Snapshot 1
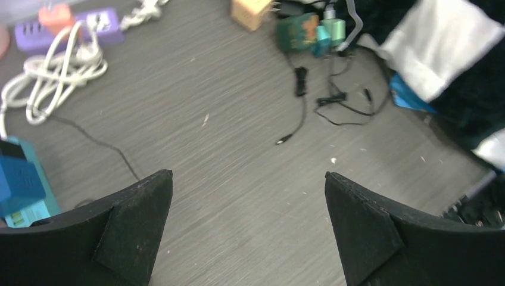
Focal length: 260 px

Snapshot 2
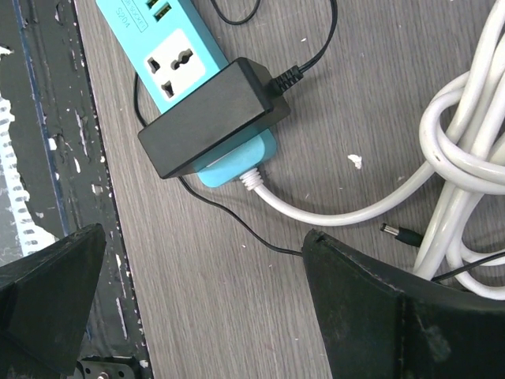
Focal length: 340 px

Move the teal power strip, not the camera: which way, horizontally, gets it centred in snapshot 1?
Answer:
right
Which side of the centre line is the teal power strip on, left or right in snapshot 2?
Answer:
left
